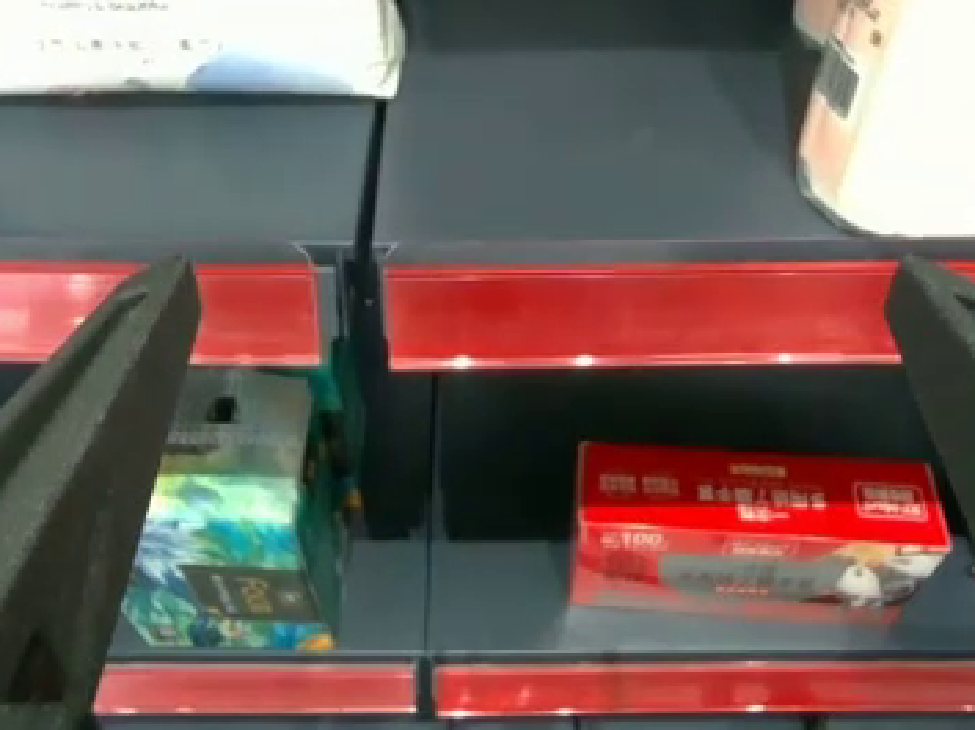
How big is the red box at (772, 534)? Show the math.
Real span ~ 23.7 cm
Endpoints: (580, 524), (949, 545)
Span in the image = sqrt((949 - 580)**2 + (545 - 524)**2) = 370 px
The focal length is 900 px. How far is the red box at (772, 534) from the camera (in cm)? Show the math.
Distance = focal length * real span / span in the image = 900 * 23.7 / 370 = 57.6 cm
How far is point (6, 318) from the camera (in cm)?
33.3
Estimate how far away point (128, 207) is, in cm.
34.0
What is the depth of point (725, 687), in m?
0.643
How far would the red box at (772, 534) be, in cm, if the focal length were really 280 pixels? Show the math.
Distance = focal length * real span / span in the image = 280 * 23.7 / 370 = 17.9 cm
